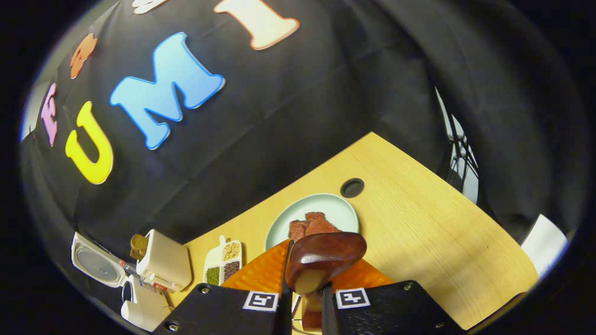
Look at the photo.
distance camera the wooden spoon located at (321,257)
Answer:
About 7.4 cm.
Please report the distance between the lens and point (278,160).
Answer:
About 62.8 cm.
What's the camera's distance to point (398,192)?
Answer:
About 33.4 cm.
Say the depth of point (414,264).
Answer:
About 21.4 cm.
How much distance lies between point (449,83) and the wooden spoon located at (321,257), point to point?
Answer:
About 57.0 cm.
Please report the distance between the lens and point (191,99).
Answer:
About 48.9 cm.
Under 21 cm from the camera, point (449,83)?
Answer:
Nope.
